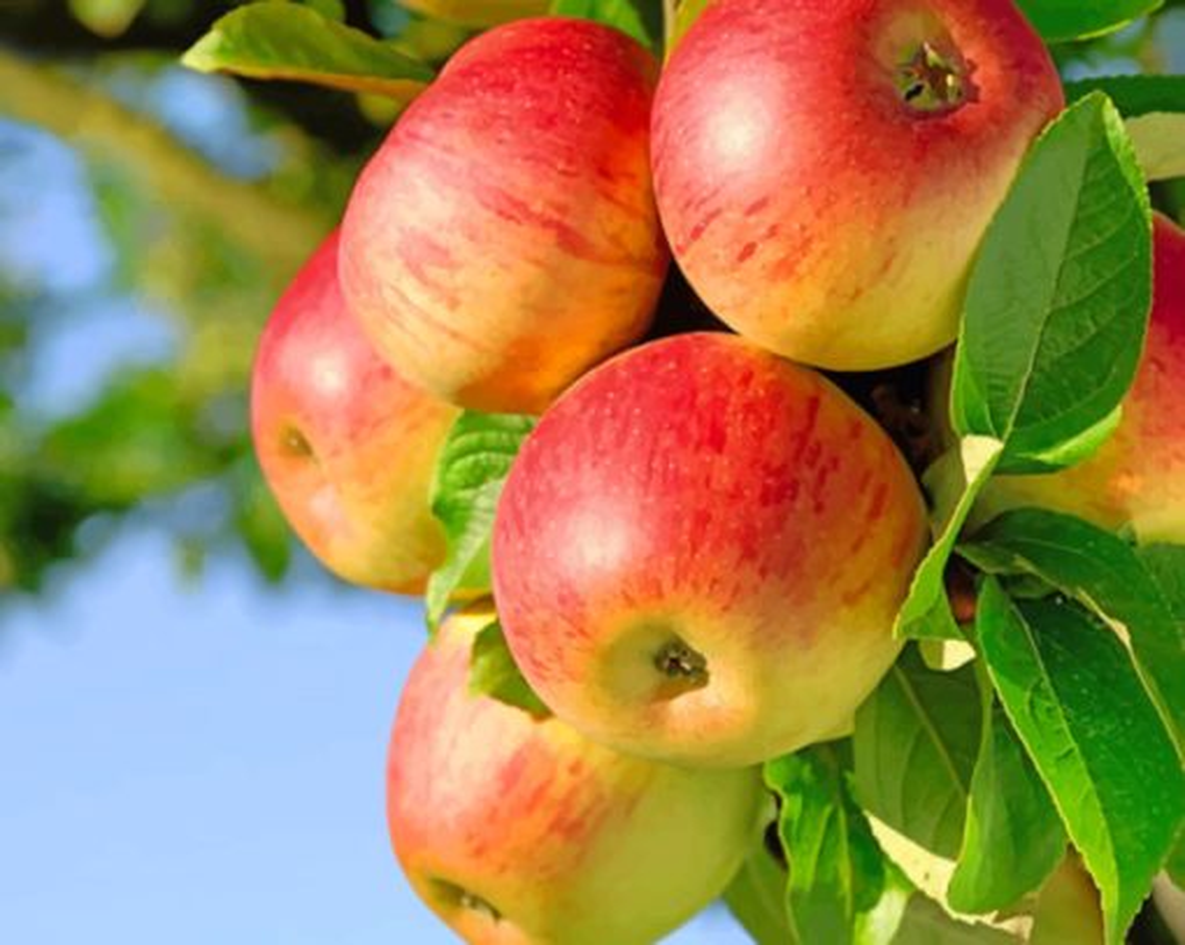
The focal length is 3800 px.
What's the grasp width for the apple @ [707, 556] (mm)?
73
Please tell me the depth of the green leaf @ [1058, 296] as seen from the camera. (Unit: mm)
644
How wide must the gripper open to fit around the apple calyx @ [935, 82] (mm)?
13
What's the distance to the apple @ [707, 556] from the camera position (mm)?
641
